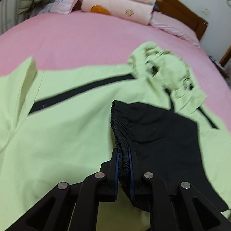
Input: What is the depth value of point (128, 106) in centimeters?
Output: approx. 18 centimetres
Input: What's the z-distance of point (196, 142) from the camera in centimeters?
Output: approx. 17 centimetres
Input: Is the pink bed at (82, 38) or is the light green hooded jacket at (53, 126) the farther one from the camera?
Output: the pink bed
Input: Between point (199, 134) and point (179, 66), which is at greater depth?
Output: point (179, 66)
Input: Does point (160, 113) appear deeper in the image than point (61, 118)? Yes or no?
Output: yes
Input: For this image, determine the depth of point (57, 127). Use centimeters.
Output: approx. 13 centimetres
